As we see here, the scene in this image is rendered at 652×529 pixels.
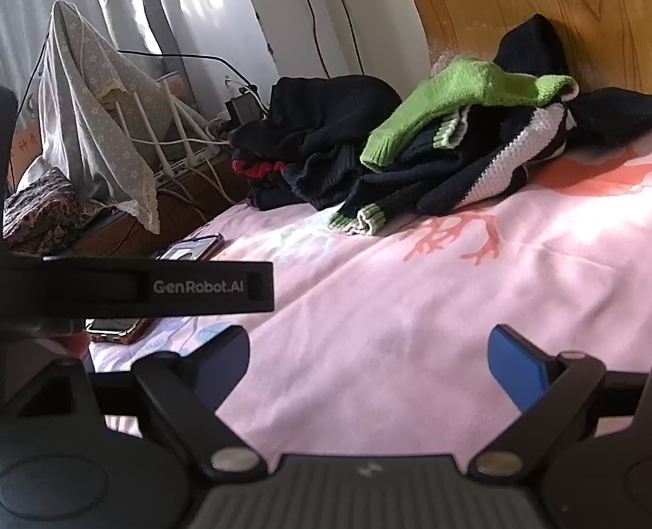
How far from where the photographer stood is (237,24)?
765 millimetres

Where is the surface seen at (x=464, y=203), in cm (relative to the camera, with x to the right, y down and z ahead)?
(9.3, -4.1, 28.9)

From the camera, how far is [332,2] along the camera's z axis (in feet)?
2.397

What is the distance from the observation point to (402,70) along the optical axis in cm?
71.4

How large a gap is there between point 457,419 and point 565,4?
45.9cm

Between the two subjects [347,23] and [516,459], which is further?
[347,23]

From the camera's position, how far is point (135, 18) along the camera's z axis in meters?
0.968

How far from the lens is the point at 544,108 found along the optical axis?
0.260 meters

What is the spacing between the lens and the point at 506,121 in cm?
26.9

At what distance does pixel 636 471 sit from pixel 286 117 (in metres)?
0.435

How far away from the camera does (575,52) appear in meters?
0.405

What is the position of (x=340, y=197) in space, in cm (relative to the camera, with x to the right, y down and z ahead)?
(1.2, -5.7, 37.6)

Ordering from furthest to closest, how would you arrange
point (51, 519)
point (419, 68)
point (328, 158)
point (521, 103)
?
1. point (419, 68)
2. point (328, 158)
3. point (521, 103)
4. point (51, 519)

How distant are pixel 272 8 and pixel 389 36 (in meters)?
0.225

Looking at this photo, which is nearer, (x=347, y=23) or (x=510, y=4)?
(x=510, y=4)

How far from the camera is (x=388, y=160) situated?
1.016ft

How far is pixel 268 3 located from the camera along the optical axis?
712 mm

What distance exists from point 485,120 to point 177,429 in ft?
0.893

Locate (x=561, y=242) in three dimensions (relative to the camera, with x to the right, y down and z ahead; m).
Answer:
(0.132, -0.012, 0.228)

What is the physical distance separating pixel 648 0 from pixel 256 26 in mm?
644

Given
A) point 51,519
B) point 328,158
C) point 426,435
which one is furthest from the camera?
point 328,158

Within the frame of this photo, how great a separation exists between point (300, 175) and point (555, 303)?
24.7 centimetres

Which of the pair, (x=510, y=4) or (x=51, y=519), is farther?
(x=510, y=4)
